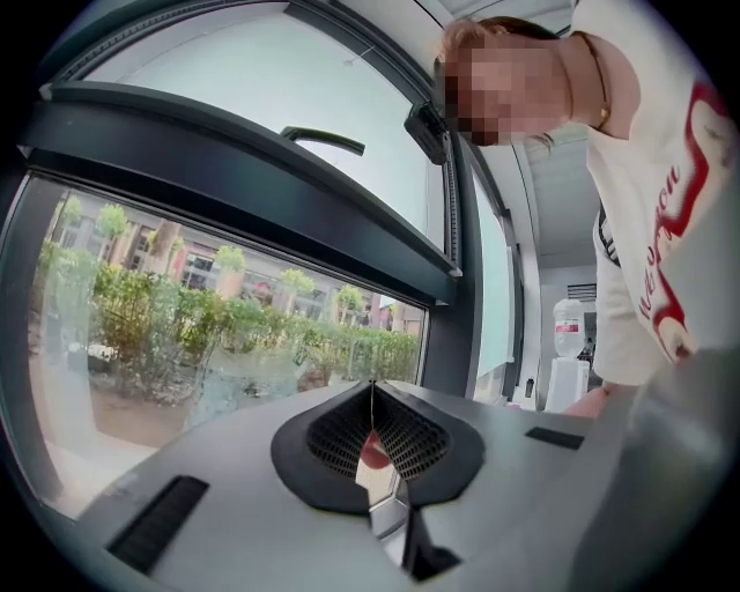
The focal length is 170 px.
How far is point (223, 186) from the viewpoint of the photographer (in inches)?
4.67

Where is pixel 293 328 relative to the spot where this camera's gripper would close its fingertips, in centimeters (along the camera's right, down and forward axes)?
(-12.7, 0.4, 14.3)

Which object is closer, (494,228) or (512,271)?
(494,228)

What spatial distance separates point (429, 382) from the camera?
0.391 meters

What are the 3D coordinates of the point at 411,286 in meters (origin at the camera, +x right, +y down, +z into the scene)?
(0.068, -0.010, 0.290)

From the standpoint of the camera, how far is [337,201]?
0.198 metres

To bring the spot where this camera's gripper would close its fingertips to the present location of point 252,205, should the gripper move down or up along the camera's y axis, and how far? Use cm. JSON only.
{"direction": "up", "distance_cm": 13.7}

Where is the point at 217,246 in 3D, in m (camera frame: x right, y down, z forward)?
(-0.202, -0.060, 0.183)

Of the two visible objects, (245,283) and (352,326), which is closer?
(245,283)

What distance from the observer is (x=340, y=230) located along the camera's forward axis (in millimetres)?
203

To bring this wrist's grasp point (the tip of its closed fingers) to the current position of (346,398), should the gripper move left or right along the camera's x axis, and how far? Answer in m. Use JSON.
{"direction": "left", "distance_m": 0.021}

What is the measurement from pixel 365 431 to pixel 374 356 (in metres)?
0.259

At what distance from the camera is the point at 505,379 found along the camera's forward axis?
1366mm

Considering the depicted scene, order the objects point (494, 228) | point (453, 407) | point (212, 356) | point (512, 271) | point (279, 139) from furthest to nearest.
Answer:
point (512, 271) → point (494, 228) → point (212, 356) → point (279, 139) → point (453, 407)

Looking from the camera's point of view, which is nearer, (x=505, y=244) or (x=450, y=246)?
(x=450, y=246)

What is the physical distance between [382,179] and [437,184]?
0.227m

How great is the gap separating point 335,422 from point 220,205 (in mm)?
202

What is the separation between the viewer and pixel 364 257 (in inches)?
8.93

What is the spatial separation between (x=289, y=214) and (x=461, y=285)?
38.1 centimetres

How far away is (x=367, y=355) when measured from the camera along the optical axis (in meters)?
0.337

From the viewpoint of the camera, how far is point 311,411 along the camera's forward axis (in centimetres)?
6.8

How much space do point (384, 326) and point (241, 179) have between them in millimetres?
338

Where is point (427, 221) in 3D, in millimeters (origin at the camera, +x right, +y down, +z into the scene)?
(157, -197, 455)

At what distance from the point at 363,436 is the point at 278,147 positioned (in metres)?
0.260

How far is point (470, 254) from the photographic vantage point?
0.388m

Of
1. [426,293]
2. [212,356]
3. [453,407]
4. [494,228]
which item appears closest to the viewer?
[453,407]

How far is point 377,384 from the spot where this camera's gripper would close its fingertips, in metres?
0.013
